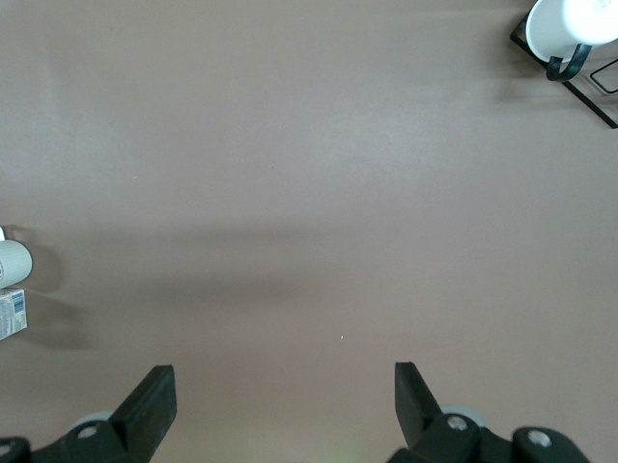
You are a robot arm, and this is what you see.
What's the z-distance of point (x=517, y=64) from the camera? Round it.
0.57 m
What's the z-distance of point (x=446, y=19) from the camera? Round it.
0.56 m
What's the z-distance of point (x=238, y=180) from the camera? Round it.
0.61 m
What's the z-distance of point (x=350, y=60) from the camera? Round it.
0.57 m
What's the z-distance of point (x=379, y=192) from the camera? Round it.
0.60 m
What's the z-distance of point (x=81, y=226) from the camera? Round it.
0.63 m
